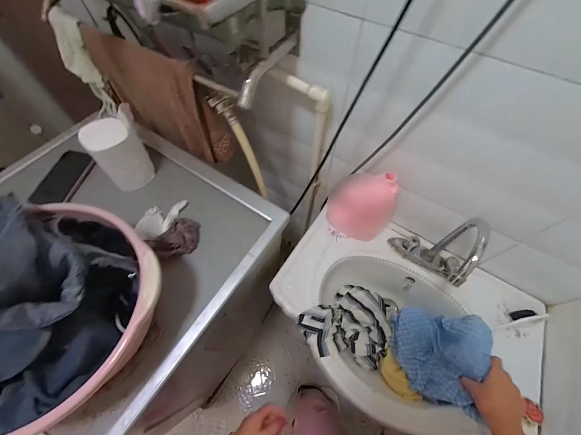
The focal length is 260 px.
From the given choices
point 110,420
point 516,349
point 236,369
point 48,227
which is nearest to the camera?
point 48,227

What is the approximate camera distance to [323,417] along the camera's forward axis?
0.851 metres

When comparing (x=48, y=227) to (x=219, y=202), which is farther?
(x=219, y=202)

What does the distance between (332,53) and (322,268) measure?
0.461m

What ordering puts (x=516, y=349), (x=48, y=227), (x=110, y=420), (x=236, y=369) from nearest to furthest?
(x=48, y=227)
(x=110, y=420)
(x=516, y=349)
(x=236, y=369)

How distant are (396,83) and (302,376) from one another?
1.258 m

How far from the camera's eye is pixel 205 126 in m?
0.549

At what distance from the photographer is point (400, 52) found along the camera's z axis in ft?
1.317

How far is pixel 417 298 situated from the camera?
90.3 cm

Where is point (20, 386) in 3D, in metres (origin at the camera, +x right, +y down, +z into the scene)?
(-0.327, 0.205, 0.311)

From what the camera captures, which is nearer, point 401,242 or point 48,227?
point 48,227

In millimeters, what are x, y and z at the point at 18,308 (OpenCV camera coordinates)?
(-291, 98, 275)

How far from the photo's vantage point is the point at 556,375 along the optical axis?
0.537 meters

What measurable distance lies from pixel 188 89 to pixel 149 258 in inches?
12.34

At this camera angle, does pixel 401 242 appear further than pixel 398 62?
Yes

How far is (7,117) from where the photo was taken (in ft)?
2.677

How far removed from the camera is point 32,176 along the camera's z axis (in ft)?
1.747

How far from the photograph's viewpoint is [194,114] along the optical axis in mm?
518

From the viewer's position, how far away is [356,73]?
0.460 m

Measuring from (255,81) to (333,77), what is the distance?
0.163 meters

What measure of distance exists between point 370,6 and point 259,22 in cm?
16.5

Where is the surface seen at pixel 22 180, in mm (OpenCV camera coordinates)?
(-538, -75, 516)

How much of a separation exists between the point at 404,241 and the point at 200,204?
0.524 metres
